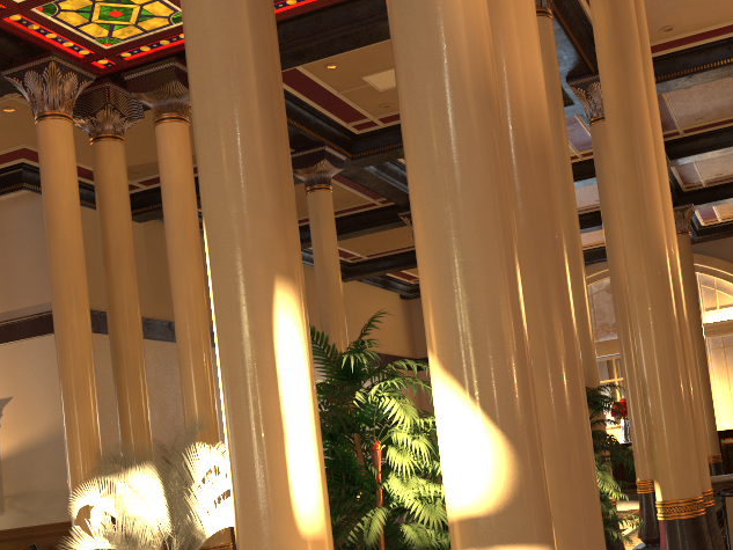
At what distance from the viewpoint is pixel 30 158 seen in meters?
14.0

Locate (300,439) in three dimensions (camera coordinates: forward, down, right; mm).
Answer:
(3576, 588, -223)

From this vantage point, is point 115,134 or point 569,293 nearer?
point 569,293

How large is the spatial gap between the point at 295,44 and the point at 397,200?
21.2 feet

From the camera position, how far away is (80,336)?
10038 mm

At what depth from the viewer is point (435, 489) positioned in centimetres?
415

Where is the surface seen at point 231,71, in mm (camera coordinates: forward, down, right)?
(3808, -730, -492)

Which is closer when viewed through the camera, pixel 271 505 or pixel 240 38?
pixel 271 505

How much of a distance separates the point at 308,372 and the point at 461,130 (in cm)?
102

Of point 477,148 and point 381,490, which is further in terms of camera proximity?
point 381,490

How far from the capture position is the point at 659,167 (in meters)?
8.72

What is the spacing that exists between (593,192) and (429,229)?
16472 millimetres

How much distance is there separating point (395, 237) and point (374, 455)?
1689cm

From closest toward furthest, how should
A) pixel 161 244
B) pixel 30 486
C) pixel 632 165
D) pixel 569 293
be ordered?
pixel 569 293
pixel 632 165
pixel 30 486
pixel 161 244

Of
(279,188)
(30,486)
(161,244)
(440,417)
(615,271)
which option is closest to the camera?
(440,417)

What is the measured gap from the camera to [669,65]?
42.5 ft

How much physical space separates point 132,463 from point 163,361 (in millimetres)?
5979

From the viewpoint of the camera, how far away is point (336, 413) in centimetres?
401

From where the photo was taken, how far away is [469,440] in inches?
127

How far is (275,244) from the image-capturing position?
3703mm

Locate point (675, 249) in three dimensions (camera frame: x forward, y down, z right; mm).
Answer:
(8608, -219, 2674)

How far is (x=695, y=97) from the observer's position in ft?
48.1

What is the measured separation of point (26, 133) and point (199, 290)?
4088 millimetres
